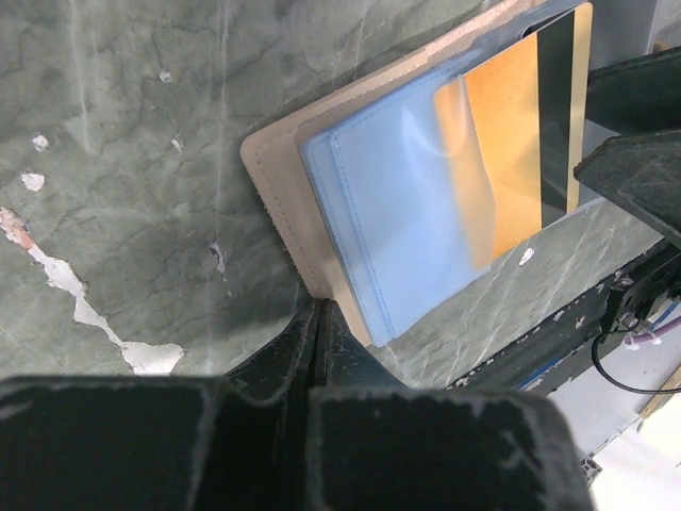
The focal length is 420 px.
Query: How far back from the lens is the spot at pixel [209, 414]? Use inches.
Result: approximately 1.2 in
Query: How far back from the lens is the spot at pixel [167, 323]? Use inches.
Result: approximately 4.9 in
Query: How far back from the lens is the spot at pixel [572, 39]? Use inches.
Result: approximately 4.9 in
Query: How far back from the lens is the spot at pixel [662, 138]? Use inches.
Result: approximately 4.1 in
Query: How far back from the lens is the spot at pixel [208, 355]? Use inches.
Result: approximately 5.5 in
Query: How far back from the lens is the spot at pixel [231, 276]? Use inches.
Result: approximately 5.0 in
